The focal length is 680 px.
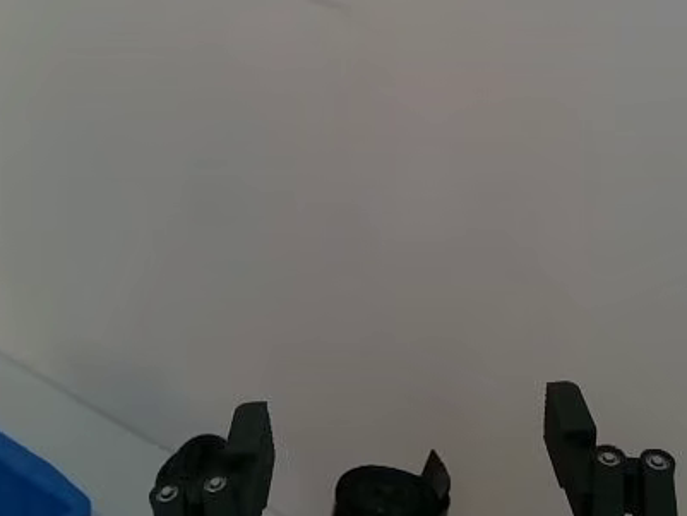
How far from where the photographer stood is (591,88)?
305 mm

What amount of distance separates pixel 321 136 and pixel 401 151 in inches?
2.12

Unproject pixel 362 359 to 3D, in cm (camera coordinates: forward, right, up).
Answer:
(42.2, 1.2, -6.1)

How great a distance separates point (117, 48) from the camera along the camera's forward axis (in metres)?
0.467

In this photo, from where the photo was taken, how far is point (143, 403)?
54.9cm

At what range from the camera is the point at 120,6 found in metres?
0.456

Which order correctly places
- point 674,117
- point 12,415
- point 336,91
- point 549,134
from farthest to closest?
point 12,415 → point 336,91 → point 549,134 → point 674,117

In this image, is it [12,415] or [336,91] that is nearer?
[336,91]

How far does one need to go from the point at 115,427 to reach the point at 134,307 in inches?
4.45

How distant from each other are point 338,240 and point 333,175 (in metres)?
0.040

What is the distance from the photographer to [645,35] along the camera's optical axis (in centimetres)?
28.6

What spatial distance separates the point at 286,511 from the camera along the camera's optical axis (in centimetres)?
49.4

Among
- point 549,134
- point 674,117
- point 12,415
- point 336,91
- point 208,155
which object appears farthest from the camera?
point 12,415

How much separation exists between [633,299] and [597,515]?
0.214 metres

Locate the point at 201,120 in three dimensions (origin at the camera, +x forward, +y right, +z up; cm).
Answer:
(44.4, -9.3, 9.0)

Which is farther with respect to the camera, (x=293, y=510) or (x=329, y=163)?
(x=293, y=510)

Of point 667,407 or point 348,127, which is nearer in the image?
point 667,407

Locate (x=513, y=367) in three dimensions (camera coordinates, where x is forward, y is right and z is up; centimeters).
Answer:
(36.6, 9.2, -5.9)

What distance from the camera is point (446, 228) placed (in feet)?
1.202

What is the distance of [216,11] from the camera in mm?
414

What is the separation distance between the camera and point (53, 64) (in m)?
0.506

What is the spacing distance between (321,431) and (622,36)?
0.304m

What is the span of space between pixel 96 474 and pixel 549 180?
40.0 centimetres
